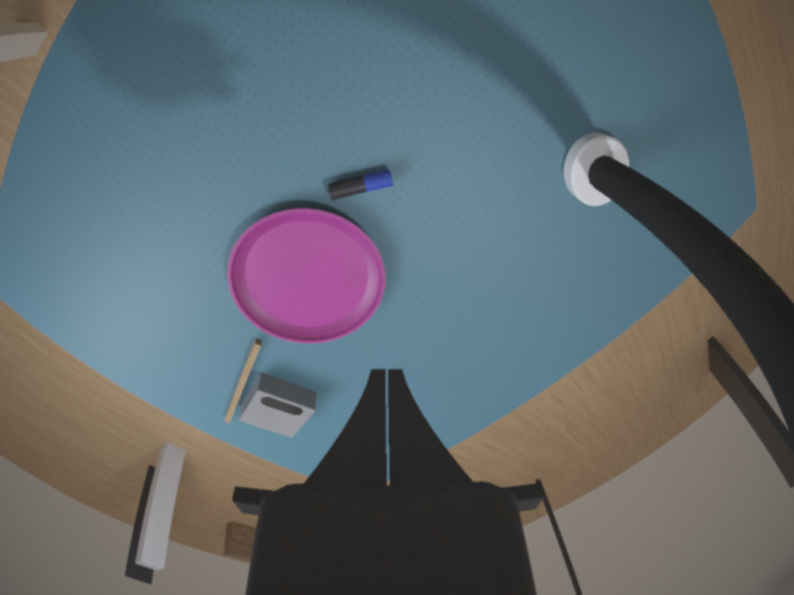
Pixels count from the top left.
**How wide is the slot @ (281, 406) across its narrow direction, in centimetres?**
2.3

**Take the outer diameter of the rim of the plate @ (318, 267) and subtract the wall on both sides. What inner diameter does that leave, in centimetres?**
17.9

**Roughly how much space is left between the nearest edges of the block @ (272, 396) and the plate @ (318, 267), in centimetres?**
9.0

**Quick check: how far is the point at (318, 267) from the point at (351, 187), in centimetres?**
10.9

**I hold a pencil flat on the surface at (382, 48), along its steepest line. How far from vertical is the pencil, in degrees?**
90

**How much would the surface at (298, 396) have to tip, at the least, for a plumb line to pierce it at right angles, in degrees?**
90

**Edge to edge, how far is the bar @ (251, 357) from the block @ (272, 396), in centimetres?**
1.0

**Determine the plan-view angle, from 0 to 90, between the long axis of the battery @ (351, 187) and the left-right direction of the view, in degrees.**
10

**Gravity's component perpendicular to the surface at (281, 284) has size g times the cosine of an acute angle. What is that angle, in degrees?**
0

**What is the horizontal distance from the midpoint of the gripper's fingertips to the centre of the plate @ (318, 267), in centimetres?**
13.7

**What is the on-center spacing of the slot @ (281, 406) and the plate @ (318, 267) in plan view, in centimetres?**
20.9

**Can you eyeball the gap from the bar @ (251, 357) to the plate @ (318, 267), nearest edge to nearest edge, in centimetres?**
2.8

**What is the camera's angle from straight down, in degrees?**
37

